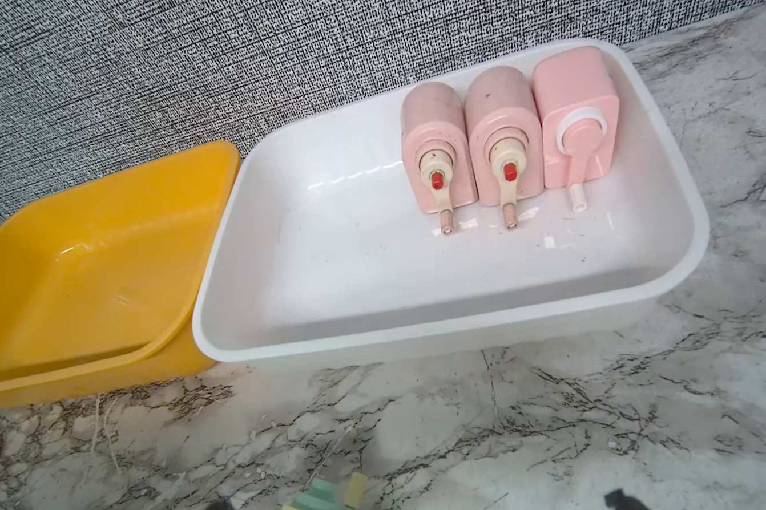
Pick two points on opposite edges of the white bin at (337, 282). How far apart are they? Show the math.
Real size ~ 35.7 cm
Edges: (196, 303), (681, 155)
Size in pixels = sqrt((681 - 196)**2 + (303 - 155)**2) = 507 px
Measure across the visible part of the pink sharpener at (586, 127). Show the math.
Real size ~ 5.4 cm
Edges: (543, 133), (616, 124)
Size in pixels = sqrt((616 - 543)**2 + (133 - 124)**2) = 74 px
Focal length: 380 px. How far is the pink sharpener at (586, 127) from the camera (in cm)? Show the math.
Depth = focal length * real size / size in pixels = 380 * 5.4 / 74 = 27.7 cm
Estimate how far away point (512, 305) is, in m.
0.305
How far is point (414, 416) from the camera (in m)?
0.286
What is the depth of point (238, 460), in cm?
31.0
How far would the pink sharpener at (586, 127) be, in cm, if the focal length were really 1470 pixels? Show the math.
Depth = focal length * real size / size in pixels = 1470 * 5.4 / 74 = 107.3 cm
